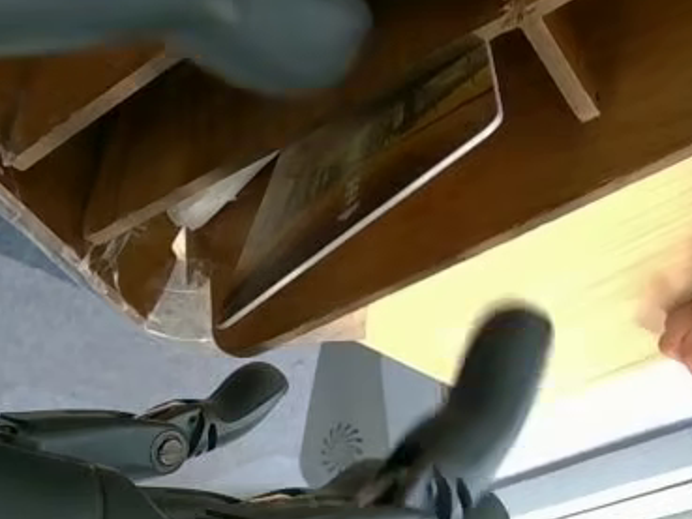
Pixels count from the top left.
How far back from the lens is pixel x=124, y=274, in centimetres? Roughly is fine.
18 centimetres
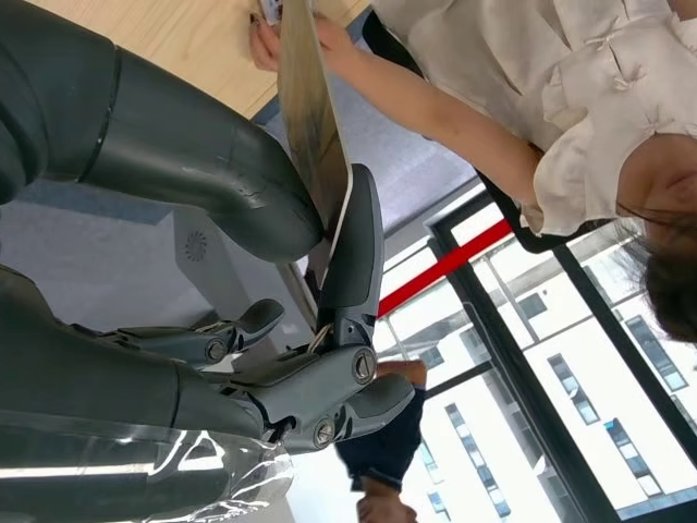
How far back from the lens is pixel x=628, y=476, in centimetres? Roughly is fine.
297 centimetres
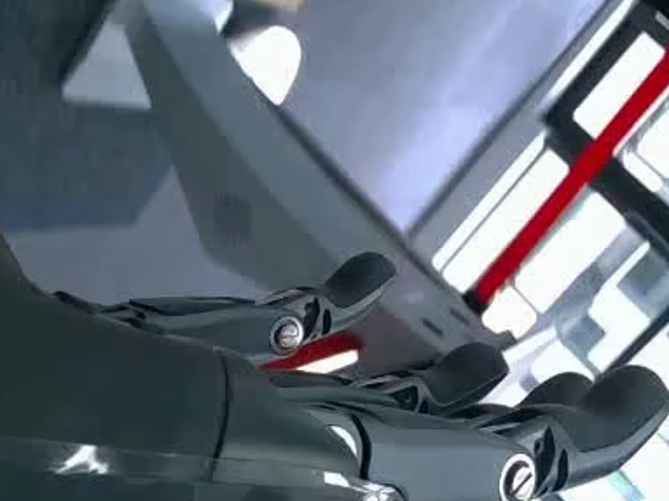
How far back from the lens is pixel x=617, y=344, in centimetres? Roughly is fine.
370 centimetres
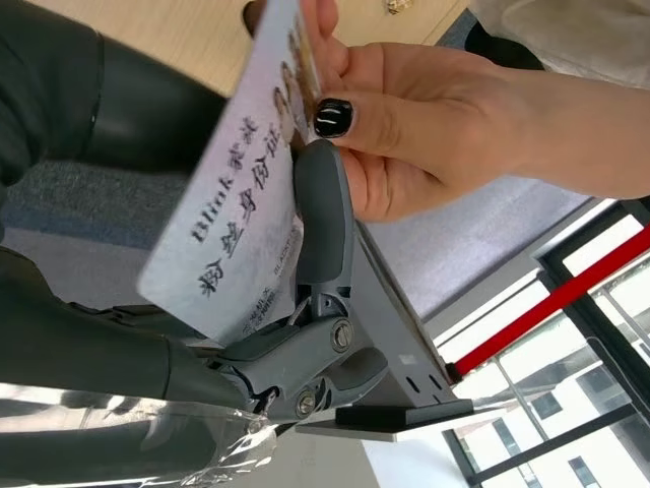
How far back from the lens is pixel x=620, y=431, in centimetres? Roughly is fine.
293 centimetres
